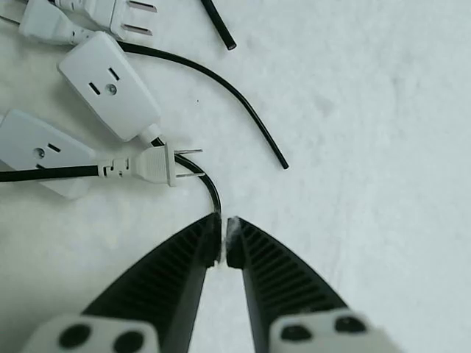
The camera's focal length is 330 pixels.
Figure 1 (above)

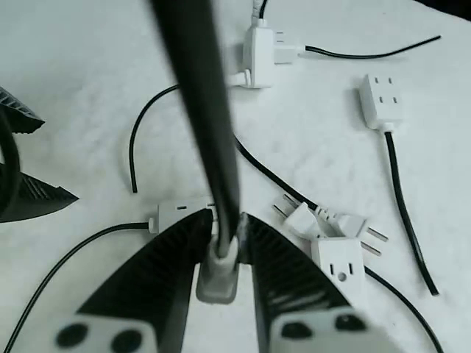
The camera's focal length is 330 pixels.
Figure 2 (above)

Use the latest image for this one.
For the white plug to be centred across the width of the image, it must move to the left.
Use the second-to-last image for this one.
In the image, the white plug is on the left.
